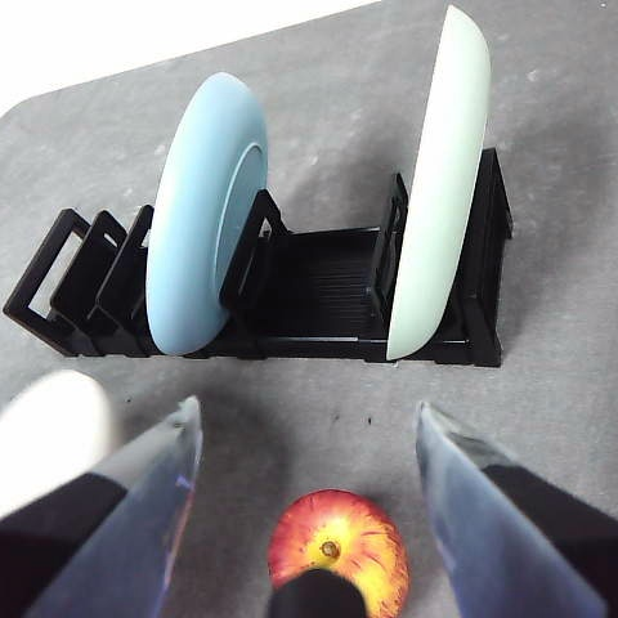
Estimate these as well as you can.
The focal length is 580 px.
How far does the hand have to reach forward to get level with the apple at (337, 547) (millimetres)?
115 mm from the fingertips.

Identify whether the apple at (337, 547) is left or right of the gripper in the image.
Confirmed: right.

wrist cam: the apple at (337, 547) above or below the jaws' center line, how far
Use millimetres.
That's 147 mm down, gripper frame.

